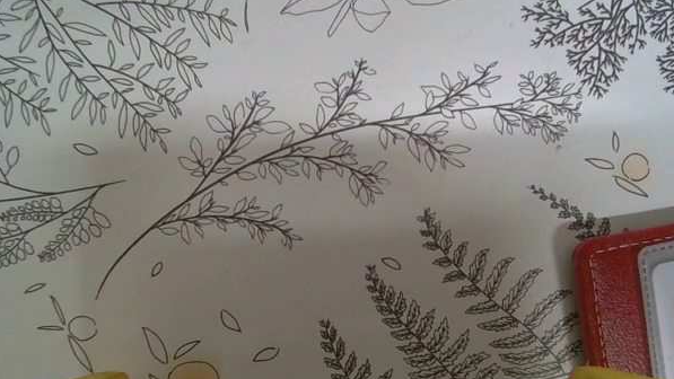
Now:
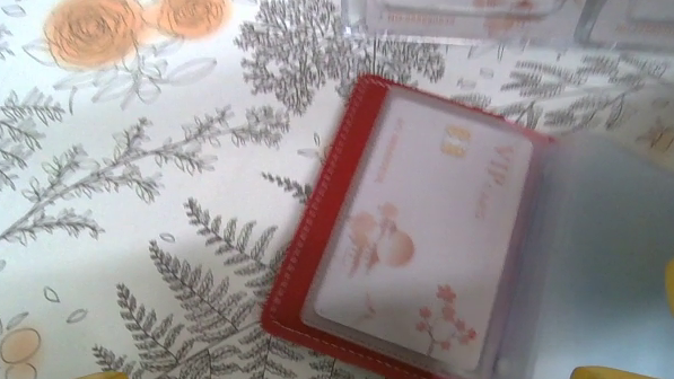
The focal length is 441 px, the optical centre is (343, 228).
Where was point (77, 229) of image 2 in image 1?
[262, 230]
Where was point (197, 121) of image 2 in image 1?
[444, 81]
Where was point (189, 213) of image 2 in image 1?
[423, 231]
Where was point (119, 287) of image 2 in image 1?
[322, 324]
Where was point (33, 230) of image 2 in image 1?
[198, 222]
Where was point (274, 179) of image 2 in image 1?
[548, 199]
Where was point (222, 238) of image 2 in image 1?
[467, 275]
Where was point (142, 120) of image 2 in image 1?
[361, 63]
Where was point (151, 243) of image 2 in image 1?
[369, 268]
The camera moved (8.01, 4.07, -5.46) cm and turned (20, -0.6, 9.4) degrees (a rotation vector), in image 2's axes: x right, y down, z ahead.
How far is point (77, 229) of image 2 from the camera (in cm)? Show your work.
In image 1: (262, 230)
Lens distortion: small
With the camera's turn undone = (262, 230) rotated by (-20, 0.6, -9.4) degrees = (276, 404)
Shift in x = 276 - 77 = 199 px
Pixels from centre = 276 - 343 = -67 px
Depth = (focal length × move right - pixels from centre × move ahead) / shift = (441 × 8.01 - (-67) × (-5.46)) / 199 = (3532.41 - 365.82) / 199 = 3166.59 / 199 = 15.9 cm
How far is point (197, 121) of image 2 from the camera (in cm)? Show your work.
In image 1: (444, 81)
Lens distortion: small
With the camera's turn undone = (444, 81) rotated by (-20, 0.6, -9.4) degrees = (431, 225)
Shift in x = 431 - 197 = 234 px
Pixels from centre = 431 - 343 = 88 px
Depth = (focal length × move right - pixels from centre × move ahead) / shift = (441 × 8.01 - 88 × (-5.46)) / 234 = (3532.41 - (-480.48)) / 234 = 4012.89 / 234 = 17.1 cm
